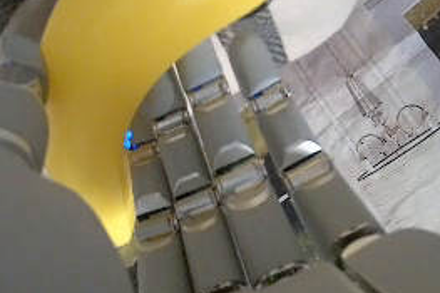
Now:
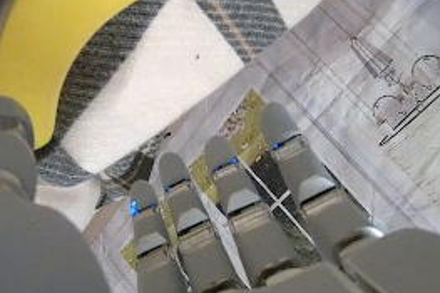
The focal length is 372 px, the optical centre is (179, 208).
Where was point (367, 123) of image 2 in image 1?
[350, 157]
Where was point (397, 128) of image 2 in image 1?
[376, 166]
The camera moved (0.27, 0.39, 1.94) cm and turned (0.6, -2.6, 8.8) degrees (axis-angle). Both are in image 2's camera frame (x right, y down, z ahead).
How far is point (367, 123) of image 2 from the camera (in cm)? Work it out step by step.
Match in image 1: (350, 157)
Lens distortion: small, but non-square pixels can throw off triangulation
Depth by eye ~ 43.8 cm
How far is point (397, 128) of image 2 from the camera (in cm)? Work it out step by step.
Match in image 1: (376, 166)
Lens distortion: small, but non-square pixels can throw off triangulation
Depth by eye ~ 42.4 cm
